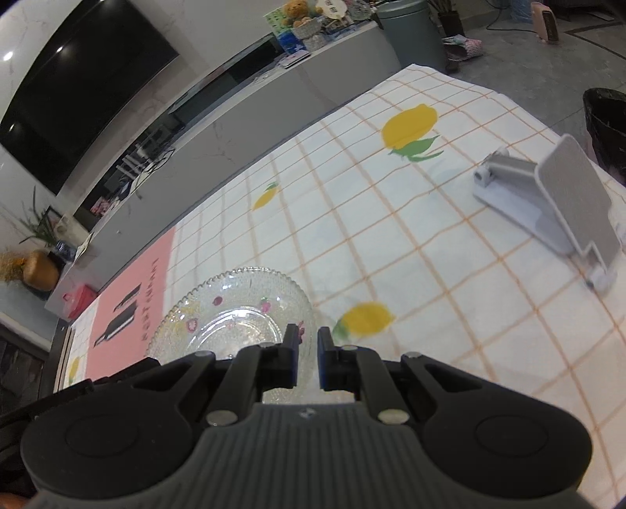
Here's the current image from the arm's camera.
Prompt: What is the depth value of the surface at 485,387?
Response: 6 cm.

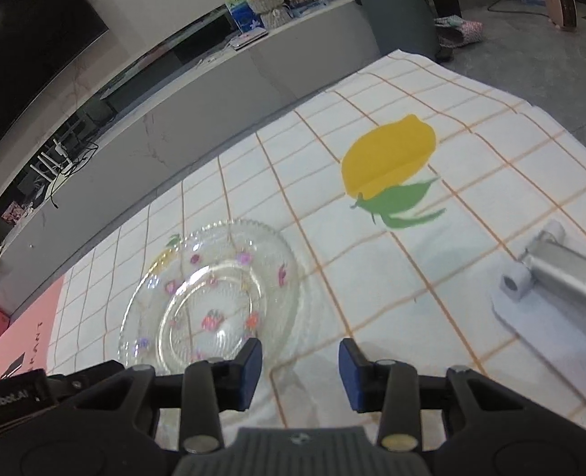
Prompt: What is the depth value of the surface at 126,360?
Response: 23 cm.

